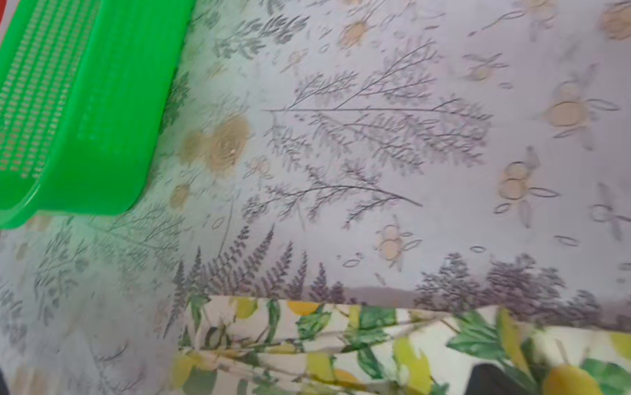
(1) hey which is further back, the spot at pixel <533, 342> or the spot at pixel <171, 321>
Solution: The spot at pixel <171, 321>.
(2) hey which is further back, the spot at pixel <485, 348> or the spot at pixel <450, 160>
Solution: The spot at pixel <450, 160>.
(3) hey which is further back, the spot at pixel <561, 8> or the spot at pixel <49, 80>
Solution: The spot at pixel <49, 80>.
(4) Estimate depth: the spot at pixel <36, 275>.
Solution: 18.3 in.
